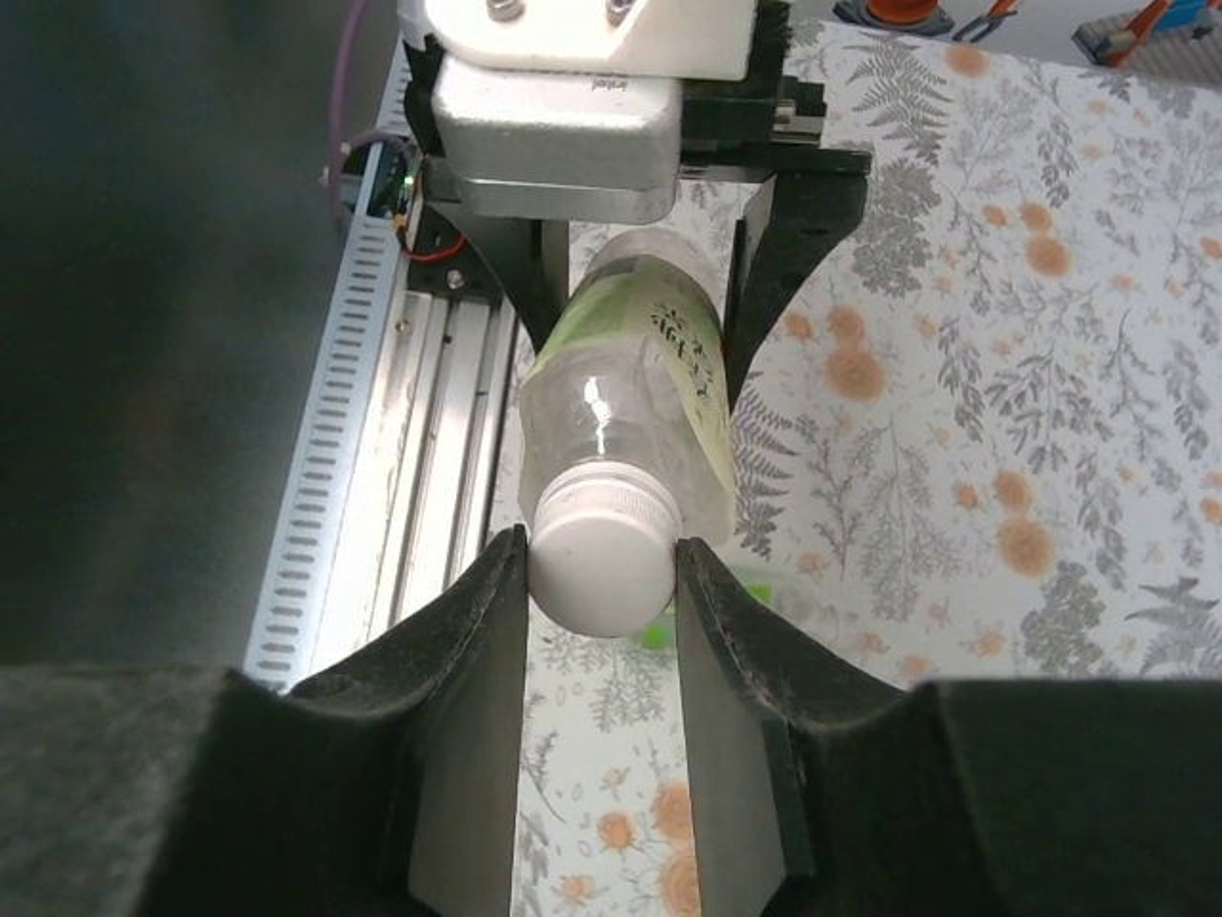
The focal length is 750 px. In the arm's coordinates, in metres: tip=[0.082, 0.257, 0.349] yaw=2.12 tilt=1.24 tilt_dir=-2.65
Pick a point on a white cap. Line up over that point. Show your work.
White cap: at (608, 524)
Going straight down, the gripper lands at: (605, 552)
Gap right in the picture: about -0.002 m
Gap up in the picture: about 0.001 m
Picture right, in the arm's axes = (cos(yaw), sin(yaw)) = (cos(2.12), sin(2.12)) = (-0.522, 0.853)
Picture up, in the arm's axes = (-sin(yaw), cos(yaw)) = (-0.853, -0.522)
Move = gap right * picture right + gap up * picture up = -0.002 * (-0.522, 0.853) + 0.001 * (-0.853, -0.522) = (0.000, -0.002) m
Target = tip + move = (0.082, 0.257) + (0.000, -0.002) = (0.082, 0.255) m
Length of the move = sqrt(0.000^2 + (-0.002)^2) = 0.002 m
Lined up already (within 0.02 m)? 0.002 < 0.02, so yes
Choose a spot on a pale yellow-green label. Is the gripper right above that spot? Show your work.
Pale yellow-green label: at (642, 297)
Going straight down, the gripper lands at: (605, 552)
Gap right in the picture: about 0.013 m
Gap up in the picture: about 0.078 m
Picture right, in the arm's axes = (cos(yaw), sin(yaw)) = (cos(2.12), sin(2.12)) = (-0.522, 0.853)
Picture up, in the arm's axes = (-sin(yaw), cos(yaw)) = (-0.853, -0.522)
Move = gap right * picture right + gap up * picture up = 0.013 * (-0.522, 0.853) + 0.078 * (-0.853, -0.522) = (-0.073, -0.030) m
Target = tip + move = (0.082, 0.257) + (-0.073, -0.030) = (0.009, 0.227) m
Length of the move = sqrt((-0.073)^2 + (-0.030)^2) = 0.079 m
Lined up (within 0.02 m)? 0.079 >= 0.02, so no
